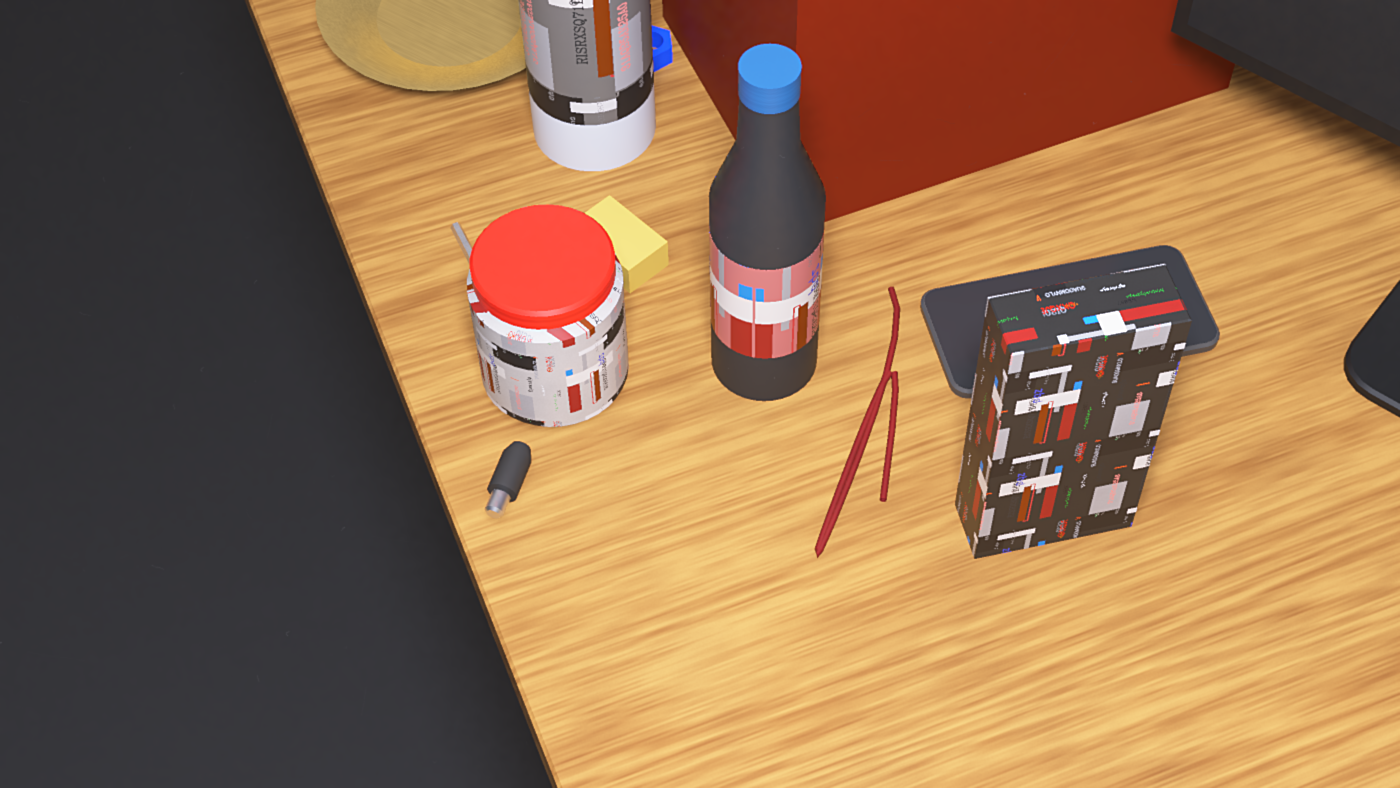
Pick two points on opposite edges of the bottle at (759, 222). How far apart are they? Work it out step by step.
Real size: about 5.8 cm
Opposite edges: (709, 222), (824, 222)
Size in the image = 824 - 709 = 115 px
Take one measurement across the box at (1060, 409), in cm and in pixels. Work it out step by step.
Real size: about 9.5 cm
Opposite edges: (972, 395), (1160, 425)
Size in the image = sqrt((1160 - 972)^2 + (425 - 395)^2) = 190 px
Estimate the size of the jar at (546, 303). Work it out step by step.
Real size: about 12.2 cm
Opposite edges: (539, 205), (556, 426)
Size in the image = sqrt((556 - 539)^2 + (426 - 205)^2) = 222 px
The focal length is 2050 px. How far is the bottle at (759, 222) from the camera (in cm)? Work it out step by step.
Distance = focal length * real size / size in the image = 2050 * 5.8 / 115 = 103.4 cm
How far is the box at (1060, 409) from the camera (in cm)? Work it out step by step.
Distance = focal length * real size / size in the image = 2050 * 9.5 / 190 = 102.5 cm
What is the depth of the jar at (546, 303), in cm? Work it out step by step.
Distance = focal length * real size / size in the image = 2050 * 12.2 / 222 = 112.7 cm
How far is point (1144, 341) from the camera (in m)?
0.951
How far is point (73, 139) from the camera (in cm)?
218.6
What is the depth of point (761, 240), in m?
1.031
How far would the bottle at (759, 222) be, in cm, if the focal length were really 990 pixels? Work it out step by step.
Distance = focal length * real size / size in the image = 990 * 5.8 / 115 = 49.9 cm
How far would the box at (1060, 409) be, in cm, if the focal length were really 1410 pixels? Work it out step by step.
Distance = focal length * real size / size in the image = 1410 * 9.5 / 190 = 70.5 cm
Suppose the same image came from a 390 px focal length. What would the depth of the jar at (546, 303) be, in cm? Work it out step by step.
Distance = focal length * real size / size in the image = 390 * 12.2 / 222 = 21.4 cm
